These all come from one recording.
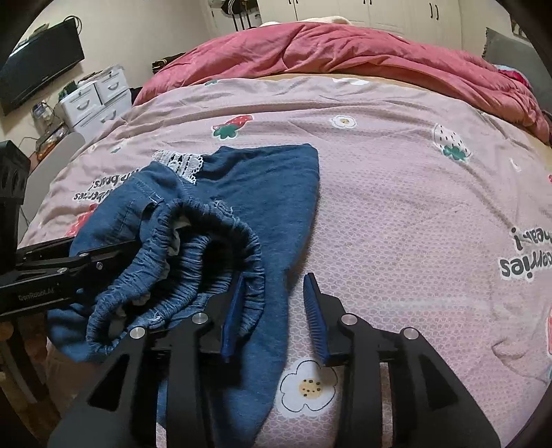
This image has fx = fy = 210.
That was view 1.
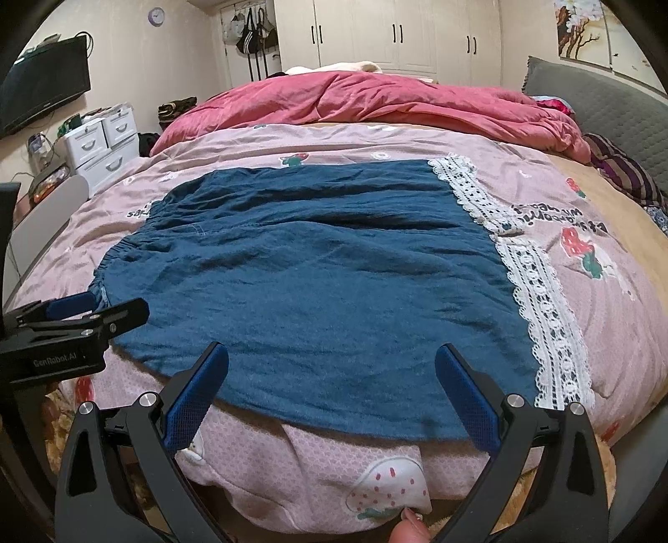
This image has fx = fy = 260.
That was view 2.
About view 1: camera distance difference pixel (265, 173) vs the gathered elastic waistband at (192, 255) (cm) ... 6.1
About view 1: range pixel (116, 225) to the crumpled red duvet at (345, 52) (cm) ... 67.9
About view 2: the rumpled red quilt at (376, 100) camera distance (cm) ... 68.5
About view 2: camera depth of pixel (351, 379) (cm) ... 14.2
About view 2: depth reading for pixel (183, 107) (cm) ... 161.9
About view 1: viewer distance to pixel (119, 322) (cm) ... 8.6
